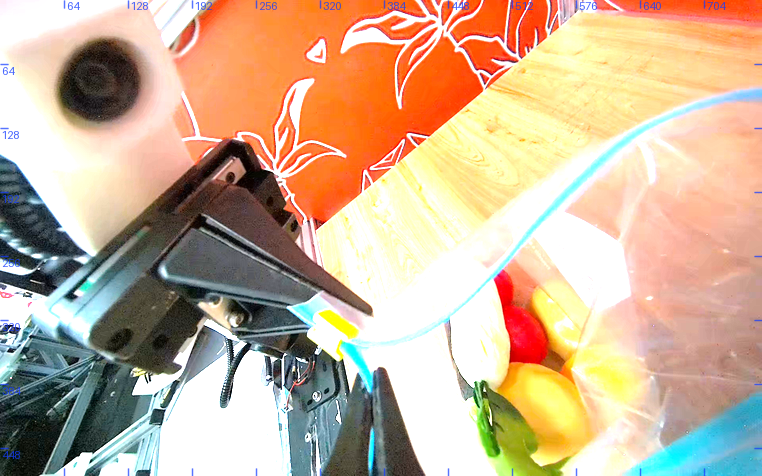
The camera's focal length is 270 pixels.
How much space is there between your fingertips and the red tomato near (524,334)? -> It's 22.2cm.
